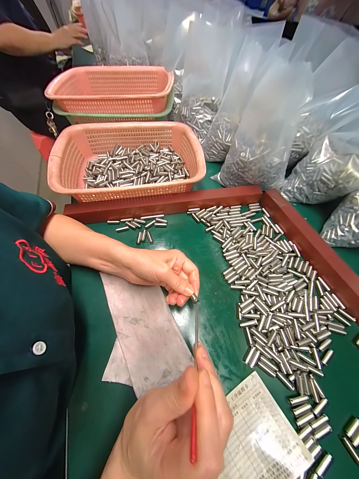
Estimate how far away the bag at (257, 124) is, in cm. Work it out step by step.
Endpoints: (302, 61), (245, 185)
Physical size: about 26.8 cm
Size in the image = sqrt((302 - 245)^2 + (185 - 61)^2) = 136 px
Focal length: about 160 px
Distance from the camera = focal length * physical size / size in the image = 160 * 26.8 / 136 = 31.5 cm
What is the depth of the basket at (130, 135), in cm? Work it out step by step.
Endpoints: (47, 165), (205, 160)
Physical size: about 35.9 cm
Size in the image = sqrt((205 - 47)^2 + (165 - 160)^2) = 158 px
Distance from the camera = focal length * physical size / size in the image = 160 * 35.9 / 158 = 36.4 cm
